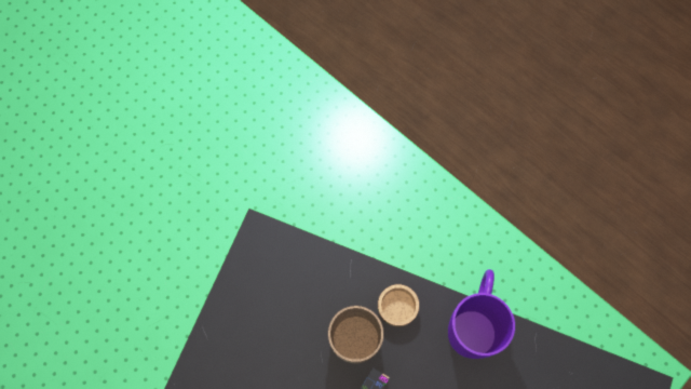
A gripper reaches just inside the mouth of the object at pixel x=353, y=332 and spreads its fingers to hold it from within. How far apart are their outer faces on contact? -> About 6 centimeters.
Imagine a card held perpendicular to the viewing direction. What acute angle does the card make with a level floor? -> About 18°.
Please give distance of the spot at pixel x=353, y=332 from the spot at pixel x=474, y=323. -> About 15 centimeters.
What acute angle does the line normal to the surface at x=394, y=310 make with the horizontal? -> About 90°.
